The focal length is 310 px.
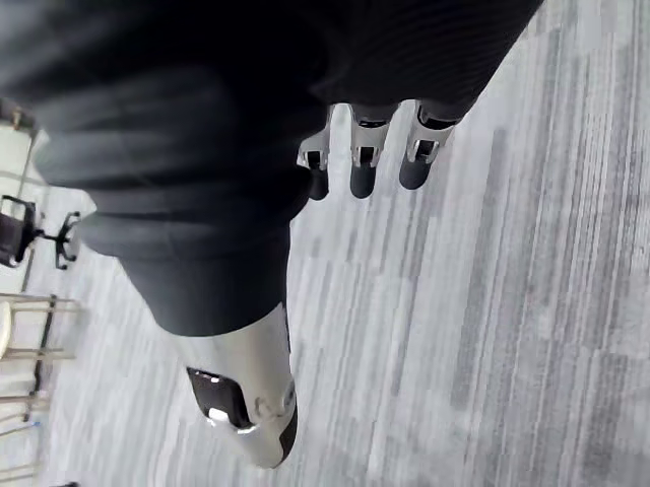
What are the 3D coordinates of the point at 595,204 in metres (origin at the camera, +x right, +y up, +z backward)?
(0.422, 0.077, -0.462)

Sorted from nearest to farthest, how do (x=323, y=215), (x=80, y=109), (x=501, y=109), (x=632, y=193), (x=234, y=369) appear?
(x=80, y=109), (x=234, y=369), (x=632, y=193), (x=501, y=109), (x=323, y=215)

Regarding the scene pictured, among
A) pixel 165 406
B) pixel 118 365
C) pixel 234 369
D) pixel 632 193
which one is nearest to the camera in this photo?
pixel 234 369

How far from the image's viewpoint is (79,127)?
45mm

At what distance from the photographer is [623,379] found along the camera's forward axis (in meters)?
0.41

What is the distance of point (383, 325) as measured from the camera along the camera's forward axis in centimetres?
63.8

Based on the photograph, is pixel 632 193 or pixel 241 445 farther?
pixel 632 193

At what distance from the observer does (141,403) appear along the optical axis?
4.004ft

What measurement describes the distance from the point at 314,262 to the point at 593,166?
56.2cm

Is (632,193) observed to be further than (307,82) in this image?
Yes

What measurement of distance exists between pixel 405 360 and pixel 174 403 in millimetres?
888

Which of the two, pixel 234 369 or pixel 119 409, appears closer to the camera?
pixel 234 369

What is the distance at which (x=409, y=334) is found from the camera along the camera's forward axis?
1.965ft

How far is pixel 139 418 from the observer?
3.971 feet

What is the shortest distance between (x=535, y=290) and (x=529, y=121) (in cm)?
29.8

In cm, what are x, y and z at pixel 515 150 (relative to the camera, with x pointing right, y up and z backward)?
(35.2, 18.6, -54.4)

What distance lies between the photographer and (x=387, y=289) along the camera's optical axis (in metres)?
0.65

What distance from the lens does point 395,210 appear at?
66.6 centimetres

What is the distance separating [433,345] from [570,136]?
16.48 inches

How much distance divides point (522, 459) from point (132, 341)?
1460 millimetres

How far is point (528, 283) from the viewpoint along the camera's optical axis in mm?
496

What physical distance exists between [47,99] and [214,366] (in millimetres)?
53

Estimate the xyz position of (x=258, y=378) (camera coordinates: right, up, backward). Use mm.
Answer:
(-13, -28, -69)
